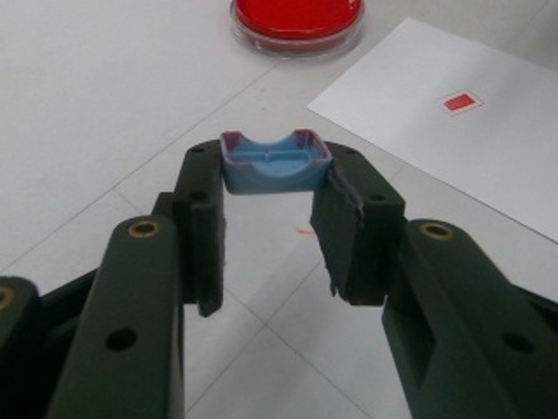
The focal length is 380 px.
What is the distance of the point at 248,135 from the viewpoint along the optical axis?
18.3 centimetres

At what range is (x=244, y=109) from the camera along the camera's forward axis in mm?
194

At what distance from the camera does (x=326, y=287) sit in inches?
5.57

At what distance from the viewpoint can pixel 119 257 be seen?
0.210 ft

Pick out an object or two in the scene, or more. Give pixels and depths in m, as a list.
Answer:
- blue cap [274,161]: 0.085 m
- red dish [297,18]: 0.218 m

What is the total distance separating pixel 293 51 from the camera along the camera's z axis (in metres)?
0.215

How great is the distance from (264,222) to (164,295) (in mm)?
100

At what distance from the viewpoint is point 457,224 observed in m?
0.159

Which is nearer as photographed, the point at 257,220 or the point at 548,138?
the point at 257,220

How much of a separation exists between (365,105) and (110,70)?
144mm

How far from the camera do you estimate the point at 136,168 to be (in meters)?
0.170

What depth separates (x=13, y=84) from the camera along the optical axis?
0.660 feet

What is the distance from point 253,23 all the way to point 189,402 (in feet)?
0.624

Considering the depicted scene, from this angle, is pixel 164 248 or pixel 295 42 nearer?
pixel 164 248

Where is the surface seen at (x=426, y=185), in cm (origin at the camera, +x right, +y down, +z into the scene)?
(6.3, -1.0, 16.9)

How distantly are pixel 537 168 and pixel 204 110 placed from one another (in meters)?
0.156

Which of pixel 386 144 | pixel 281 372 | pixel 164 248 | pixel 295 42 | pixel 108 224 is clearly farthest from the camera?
pixel 295 42

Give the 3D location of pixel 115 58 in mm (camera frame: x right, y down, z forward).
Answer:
(-97, -90, 216)
